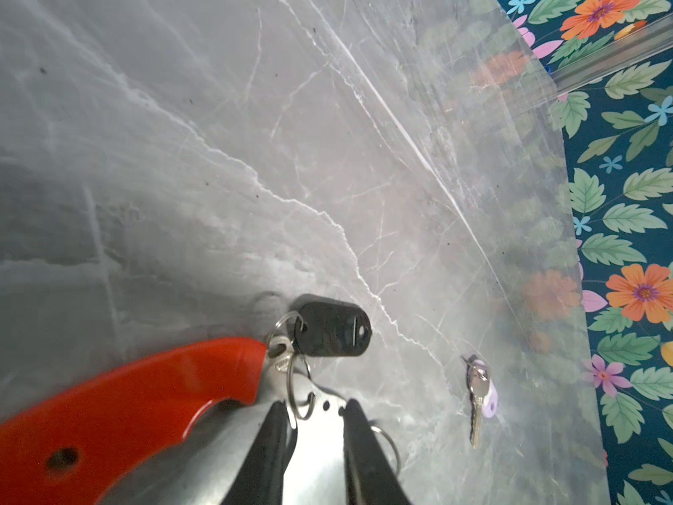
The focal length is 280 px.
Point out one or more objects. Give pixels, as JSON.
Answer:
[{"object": "keyring", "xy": [332, 328]}]

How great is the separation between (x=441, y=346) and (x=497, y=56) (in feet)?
1.054

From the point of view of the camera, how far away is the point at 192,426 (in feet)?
0.293

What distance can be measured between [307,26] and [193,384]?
0.161 meters

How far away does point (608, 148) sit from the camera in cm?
52.5

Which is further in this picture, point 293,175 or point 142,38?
point 293,175

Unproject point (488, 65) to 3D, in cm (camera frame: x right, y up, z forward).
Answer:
(16.0, 18.5, 31.4)

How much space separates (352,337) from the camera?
13.9cm

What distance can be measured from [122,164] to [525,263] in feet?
1.184

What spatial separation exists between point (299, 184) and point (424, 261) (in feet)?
0.339

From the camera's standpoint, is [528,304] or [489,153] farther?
[528,304]

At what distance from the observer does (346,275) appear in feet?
0.470

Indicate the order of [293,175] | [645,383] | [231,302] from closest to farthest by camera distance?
[231,302] → [293,175] → [645,383]

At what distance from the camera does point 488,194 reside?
276 millimetres

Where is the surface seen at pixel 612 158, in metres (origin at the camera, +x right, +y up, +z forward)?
(0.470, 0.150, 0.521)

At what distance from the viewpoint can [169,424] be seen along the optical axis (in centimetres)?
8.0

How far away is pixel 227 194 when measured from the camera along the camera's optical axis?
0.349 ft

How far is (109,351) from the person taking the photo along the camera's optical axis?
0.254 ft
